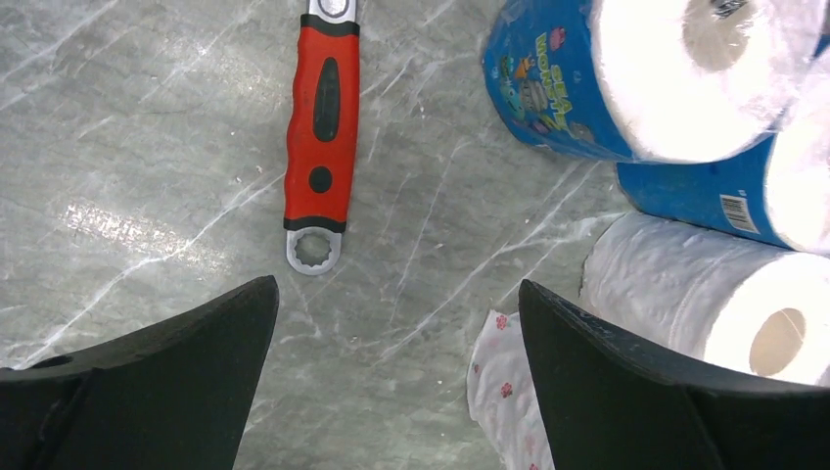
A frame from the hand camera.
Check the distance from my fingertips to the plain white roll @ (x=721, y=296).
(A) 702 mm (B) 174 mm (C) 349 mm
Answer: (B)
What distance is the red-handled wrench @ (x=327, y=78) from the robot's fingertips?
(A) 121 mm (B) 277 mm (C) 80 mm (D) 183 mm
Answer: (A)
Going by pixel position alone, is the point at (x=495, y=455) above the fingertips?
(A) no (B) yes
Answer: (A)
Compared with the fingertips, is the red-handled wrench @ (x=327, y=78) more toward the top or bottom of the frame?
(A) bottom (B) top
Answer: (B)
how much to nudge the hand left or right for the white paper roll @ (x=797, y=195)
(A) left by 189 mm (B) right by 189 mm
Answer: (B)
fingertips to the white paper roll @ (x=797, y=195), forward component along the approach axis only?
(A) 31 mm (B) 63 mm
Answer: (B)
